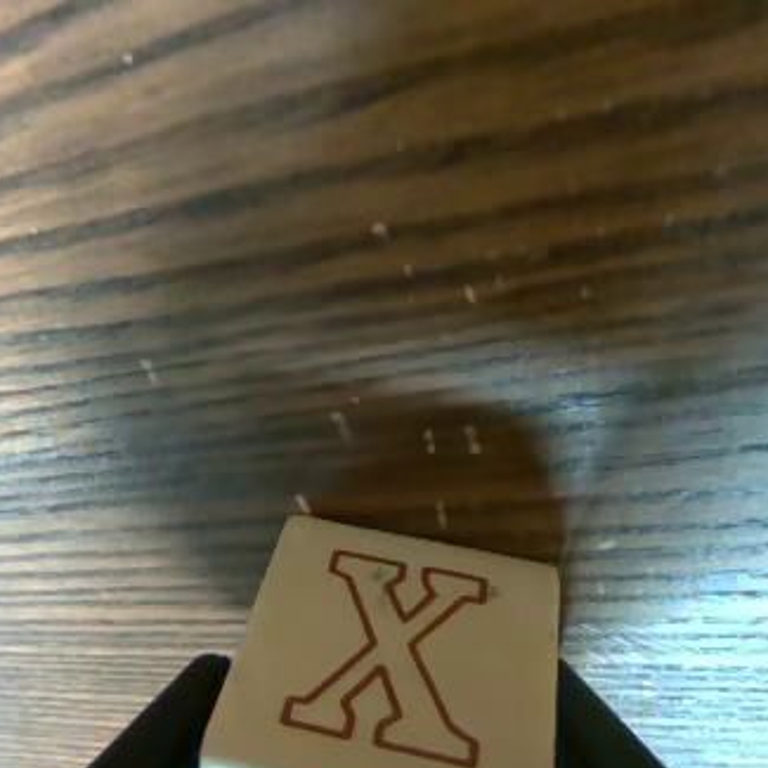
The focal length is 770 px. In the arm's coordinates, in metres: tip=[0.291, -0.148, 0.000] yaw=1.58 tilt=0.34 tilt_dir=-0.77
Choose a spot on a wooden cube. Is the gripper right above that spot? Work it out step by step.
Wooden cube: at (376, 747)
Where the gripper would land: (370, 644)
Error right in the image ≈ 0.006 m
Error up in the image ≈ 0.020 m (measured parallel to the ground, though from here the point appears below the landing spot)
Image right, in the arm's axes = (cos(yaw), sin(yaw)) = (cos(1.58), sin(1.58)) = (-0.009, 1.000)
Image up, in the arm's axes = (-sin(yaw), cos(yaw)) = (-1.000, -0.009)
Move = error right × image right + error up × image up = 0.006 × (-0.009, 1.000) + 0.020 × (-1.000, -0.009) = (-0.020, 0.006) m
Target = tip + move = (0.291, -0.148) + (-0.020, 0.006) = (0.271, -0.142) m
Distance to move = √((-0.020)² + 0.006²) = 0.021 m
Lined up (within 0.02 m)? 0.021 ≥ 0.02, so no
